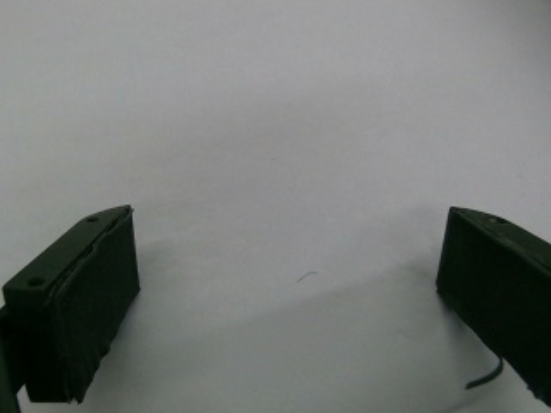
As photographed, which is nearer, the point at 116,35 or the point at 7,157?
the point at 7,157

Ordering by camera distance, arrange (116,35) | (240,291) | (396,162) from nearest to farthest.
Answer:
1. (240,291)
2. (396,162)
3. (116,35)

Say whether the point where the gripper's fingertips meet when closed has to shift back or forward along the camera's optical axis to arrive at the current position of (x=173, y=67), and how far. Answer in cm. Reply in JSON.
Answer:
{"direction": "forward", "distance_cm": 2.2}

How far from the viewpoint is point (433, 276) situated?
0.343 feet

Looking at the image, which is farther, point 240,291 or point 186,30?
point 186,30

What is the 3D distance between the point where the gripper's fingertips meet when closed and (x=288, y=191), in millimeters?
12

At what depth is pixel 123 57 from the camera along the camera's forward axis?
13.8 cm

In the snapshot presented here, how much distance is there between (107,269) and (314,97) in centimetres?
9.1

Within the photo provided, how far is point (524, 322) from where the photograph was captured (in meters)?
0.069

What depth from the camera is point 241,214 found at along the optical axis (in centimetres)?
11.1

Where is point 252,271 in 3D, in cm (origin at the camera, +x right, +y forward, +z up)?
(-0.7, 10.3, -1.8)

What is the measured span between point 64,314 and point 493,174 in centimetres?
12.3

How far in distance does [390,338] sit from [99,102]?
119 millimetres

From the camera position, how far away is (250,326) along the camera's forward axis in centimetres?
9.7

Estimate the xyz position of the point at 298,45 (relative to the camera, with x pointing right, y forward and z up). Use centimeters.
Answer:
(0.9, 14.3, 6.2)

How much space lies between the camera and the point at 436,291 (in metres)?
0.101

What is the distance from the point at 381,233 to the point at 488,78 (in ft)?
0.253

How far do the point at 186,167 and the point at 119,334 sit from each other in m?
0.054

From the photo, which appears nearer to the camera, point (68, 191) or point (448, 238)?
point (448, 238)

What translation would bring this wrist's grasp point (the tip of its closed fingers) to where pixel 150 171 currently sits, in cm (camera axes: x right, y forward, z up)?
(-4.3, 0.2, 1.9)

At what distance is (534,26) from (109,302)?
0.181m

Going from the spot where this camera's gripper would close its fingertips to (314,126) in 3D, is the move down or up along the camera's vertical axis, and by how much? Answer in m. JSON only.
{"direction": "up", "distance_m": 0.034}

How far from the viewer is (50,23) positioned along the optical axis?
145 mm

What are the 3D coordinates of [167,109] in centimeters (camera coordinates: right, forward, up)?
(-3.7, 12.7, 3.4)

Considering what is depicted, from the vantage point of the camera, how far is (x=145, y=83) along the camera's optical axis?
0.132 m

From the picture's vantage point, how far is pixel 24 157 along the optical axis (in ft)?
0.383

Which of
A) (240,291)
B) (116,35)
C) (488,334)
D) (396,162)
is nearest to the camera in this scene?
(488,334)
